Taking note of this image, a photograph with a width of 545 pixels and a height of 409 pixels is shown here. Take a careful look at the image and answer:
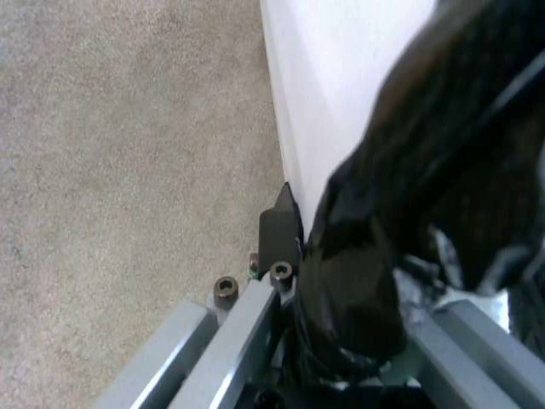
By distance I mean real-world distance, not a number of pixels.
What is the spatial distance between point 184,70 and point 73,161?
0.443 ft

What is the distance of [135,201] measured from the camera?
30.0 centimetres

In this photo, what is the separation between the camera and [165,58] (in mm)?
310

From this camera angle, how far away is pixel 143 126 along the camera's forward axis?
301 millimetres

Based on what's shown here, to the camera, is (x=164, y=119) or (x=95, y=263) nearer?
(x=95, y=263)

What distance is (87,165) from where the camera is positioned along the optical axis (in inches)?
10.86

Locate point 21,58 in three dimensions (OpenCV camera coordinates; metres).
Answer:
(-0.225, -0.098, 0.248)

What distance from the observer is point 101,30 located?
0.279m

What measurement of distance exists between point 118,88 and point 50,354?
206 millimetres

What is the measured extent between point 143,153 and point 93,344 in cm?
15.7

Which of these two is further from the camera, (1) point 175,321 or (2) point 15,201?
(2) point 15,201

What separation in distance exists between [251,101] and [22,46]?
23.1 centimetres

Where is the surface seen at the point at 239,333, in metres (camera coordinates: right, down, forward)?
(-0.008, 0.026, 0.073)

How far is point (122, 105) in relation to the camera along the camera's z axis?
291mm

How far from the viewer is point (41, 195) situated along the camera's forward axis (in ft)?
0.847

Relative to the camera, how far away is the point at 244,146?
1.196 feet

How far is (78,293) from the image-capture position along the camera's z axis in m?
0.275

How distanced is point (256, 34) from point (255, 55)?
2.1 cm

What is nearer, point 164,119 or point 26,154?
point 26,154

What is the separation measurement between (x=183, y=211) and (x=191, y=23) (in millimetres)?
165

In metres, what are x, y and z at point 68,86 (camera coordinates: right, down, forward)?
(-0.196, -0.085, 0.266)
